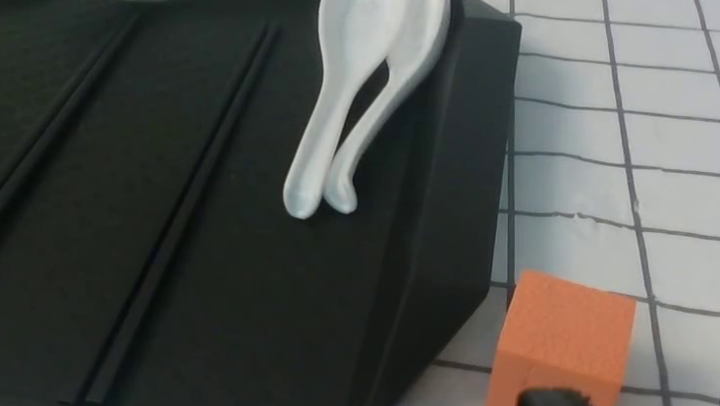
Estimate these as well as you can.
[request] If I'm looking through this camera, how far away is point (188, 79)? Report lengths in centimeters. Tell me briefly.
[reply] From the lens, point (188, 79) is about 40.4 cm away.
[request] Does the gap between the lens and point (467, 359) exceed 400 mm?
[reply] nope
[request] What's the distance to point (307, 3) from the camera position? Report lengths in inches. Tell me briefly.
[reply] The camera sees point (307, 3) at a depth of 17.9 in.
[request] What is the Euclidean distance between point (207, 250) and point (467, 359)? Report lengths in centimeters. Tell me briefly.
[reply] Measured in 3D, the distance from point (207, 250) to point (467, 359) is 10.4 cm.
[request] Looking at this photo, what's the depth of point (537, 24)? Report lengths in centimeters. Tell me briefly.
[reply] In this image, the depth of point (537, 24) is roughly 43.1 cm.
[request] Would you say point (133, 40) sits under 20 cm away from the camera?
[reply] nope
